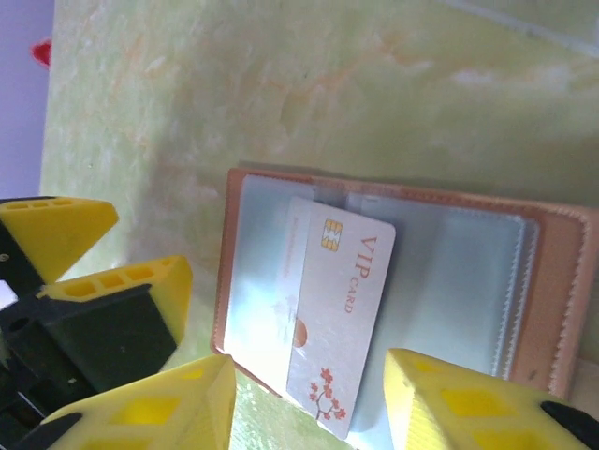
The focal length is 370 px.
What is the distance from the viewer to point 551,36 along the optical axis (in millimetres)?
106

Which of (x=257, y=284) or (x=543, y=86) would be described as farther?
(x=257, y=284)

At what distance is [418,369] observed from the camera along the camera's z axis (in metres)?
0.08

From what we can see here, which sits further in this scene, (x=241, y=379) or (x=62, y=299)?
(x=241, y=379)

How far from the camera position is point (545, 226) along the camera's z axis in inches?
4.19

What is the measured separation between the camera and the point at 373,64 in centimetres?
14.6

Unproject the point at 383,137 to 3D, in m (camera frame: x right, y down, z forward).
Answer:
(0.032, -0.035, 0.143)

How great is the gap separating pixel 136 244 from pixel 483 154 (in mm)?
257

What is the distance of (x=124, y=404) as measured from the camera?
67mm

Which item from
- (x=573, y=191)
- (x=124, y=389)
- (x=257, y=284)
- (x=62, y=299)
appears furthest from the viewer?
(x=257, y=284)

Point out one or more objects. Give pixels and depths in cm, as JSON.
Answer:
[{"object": "card holder", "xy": [552, 292], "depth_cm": 10.5}, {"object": "silver VIP credit card", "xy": [342, 318], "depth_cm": 14.8}]

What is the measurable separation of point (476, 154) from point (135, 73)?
0.28 meters

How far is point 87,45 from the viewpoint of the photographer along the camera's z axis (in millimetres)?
370

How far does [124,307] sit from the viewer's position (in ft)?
0.46

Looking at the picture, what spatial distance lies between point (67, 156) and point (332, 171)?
37.8 cm

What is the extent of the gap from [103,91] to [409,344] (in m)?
0.35

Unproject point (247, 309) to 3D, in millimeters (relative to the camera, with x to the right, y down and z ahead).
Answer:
(-29, 44, 192)

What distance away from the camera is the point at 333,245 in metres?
0.15
